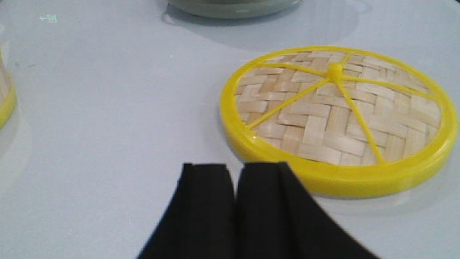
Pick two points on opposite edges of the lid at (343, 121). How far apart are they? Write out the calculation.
True size ≈ 20.4 cm
Endpoints: (221, 110), (456, 132)
Size in the image = √((456 − 221)² + (132 − 110)²) = 236 px
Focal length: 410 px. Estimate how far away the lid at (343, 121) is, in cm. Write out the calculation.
Depth = focal length × true size / size in the image = 410 × 20.4 / 236 = 35.4 cm
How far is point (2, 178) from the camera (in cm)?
34.5
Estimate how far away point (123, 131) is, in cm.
39.4
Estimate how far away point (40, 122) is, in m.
0.41
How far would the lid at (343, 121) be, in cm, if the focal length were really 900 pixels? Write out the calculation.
Depth = focal length × true size / size in the image = 900 × 20.4 / 236 = 77.8 cm
